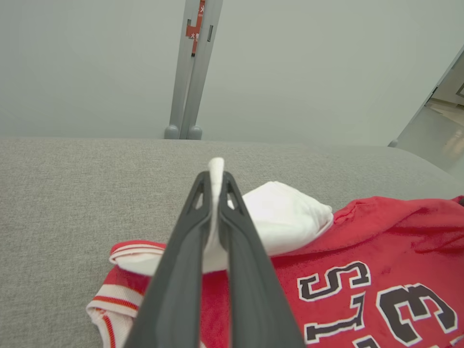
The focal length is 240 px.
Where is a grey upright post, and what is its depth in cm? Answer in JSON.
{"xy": [190, 72], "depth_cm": 58.4}
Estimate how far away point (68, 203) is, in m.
0.212
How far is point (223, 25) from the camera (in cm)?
53.9
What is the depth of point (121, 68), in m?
0.527
